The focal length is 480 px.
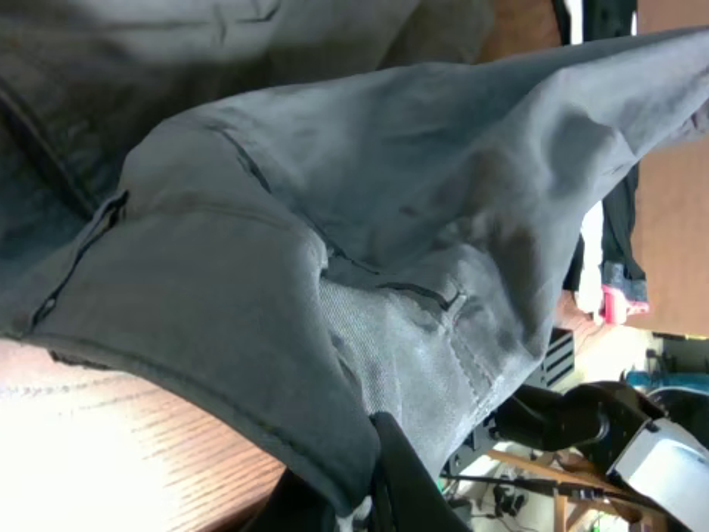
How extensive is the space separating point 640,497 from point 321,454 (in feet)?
1.53

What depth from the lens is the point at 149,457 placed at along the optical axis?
29.9 centimetres

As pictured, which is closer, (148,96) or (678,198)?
(148,96)

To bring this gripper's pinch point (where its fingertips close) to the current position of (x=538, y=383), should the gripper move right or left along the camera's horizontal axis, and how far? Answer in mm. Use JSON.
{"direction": "right", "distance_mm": 226}

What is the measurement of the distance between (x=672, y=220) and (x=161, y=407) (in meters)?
0.90

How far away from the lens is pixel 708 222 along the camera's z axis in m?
0.81

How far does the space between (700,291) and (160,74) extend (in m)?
0.92

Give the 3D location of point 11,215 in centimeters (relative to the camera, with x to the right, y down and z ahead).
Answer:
(-17.5, -2.6, 24.2)

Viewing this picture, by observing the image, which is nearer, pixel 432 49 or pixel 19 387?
pixel 19 387

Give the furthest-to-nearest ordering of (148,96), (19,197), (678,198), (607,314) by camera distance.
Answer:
(678,198)
(607,314)
(148,96)
(19,197)

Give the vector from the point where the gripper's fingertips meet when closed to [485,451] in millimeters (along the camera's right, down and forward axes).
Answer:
(141, 164, 415)

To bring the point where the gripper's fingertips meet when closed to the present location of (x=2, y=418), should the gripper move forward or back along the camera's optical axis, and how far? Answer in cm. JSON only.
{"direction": "forward", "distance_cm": 15.2}

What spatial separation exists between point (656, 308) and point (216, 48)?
0.90 metres

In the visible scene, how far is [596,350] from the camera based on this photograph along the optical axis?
0.77 m

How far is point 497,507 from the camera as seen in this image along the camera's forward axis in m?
2.26

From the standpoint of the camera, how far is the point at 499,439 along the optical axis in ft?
1.70

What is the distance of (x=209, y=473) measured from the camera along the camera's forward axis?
32.7 cm

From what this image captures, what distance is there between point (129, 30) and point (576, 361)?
70.8 cm

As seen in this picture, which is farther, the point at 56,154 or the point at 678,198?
the point at 678,198

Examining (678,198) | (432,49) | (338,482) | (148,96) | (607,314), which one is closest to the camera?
(338,482)

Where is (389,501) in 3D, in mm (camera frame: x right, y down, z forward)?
(4, 30, 60)

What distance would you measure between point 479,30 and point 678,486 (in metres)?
0.47

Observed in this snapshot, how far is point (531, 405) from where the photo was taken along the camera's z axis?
0.48 meters

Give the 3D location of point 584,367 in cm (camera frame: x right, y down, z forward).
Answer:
(35.9, 15.8, 74.5)

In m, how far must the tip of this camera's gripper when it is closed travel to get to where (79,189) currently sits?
0.23

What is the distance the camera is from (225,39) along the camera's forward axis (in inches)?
12.41

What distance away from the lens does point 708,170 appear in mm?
798
